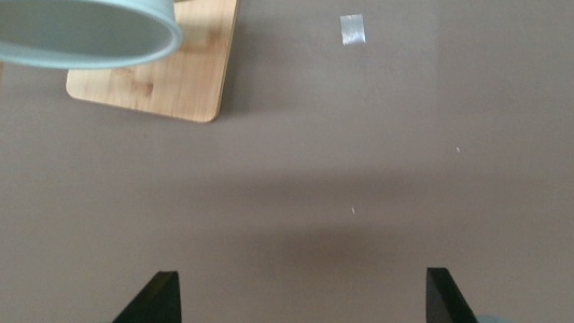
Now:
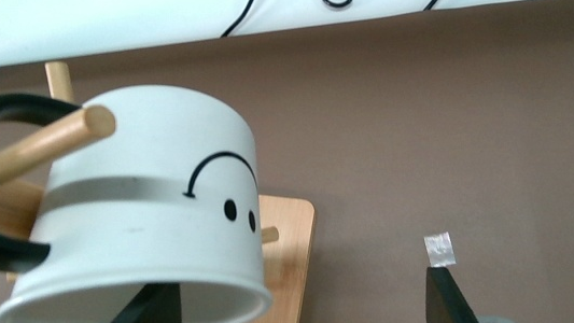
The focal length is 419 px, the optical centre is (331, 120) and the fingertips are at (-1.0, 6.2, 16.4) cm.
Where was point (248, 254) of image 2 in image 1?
out of view
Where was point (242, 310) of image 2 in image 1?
[159, 45]
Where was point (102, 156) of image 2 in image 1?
out of view
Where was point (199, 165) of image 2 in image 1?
out of view
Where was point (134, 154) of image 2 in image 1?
out of view
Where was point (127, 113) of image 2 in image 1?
out of view
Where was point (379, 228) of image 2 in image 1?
[300, 6]
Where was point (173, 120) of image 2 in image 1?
out of view
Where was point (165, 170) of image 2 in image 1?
out of view
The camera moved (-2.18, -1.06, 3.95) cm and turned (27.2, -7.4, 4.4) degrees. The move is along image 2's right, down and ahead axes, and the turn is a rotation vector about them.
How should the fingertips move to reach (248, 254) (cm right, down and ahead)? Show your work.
In image 1: out of view, so can't triangulate
Estimated depth ≈ 16.2 cm
Right of the camera = (x − centre x) × depth / focal length = (248 − 331) × 16.2 / 419 = -3.2 cm
Down from the camera = (y − centre y) × depth / focal length = (254 − 120) × 16.2 / 419 = 5.2 cm
Offset = (right, down, depth) − fingertips = (-3.2, 5.2, 16.2) − (-1.0, 6.2, 16.4) = (-2.2, -1.0, -0.2) cm
Is that point where the fingertips would close? maybe
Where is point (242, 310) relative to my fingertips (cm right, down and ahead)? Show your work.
In image 1: (159, 45)
Lens distortion: small
Without the rotation = (159, 45) rotated by (-27.2, 7.4, -4.4) degrees = (218, 259)
Shift in y = 259 − 310 = -51 px
Pixels from centre = 259 − 120 = 139 px
Depth = (focal length × move down − pixels from centre × move ahead) / shift = (419 × (-1.06) − 139 × 3.95) / (-51) = (-444.14 − 549.05) / (-51) = -993.19 / (-51) = 19.5 cm
Right of the camera = (x − centre x) × depth / focal length = (242 − 331) × 19.5 / 419 = -4.1 cm
Down from the camera = (y − centre y) × depth / focal length = (310 − 120) × 19.5 / 419 = 8.8 cm
Offset = (right, down, depth) − fingertips = (-4.1, 8.8, 19.5) − (-1.0, 6.2, 16.4) = (-3.1, 2.6, 3.1) cm
Is that point where the fingertips would close? no
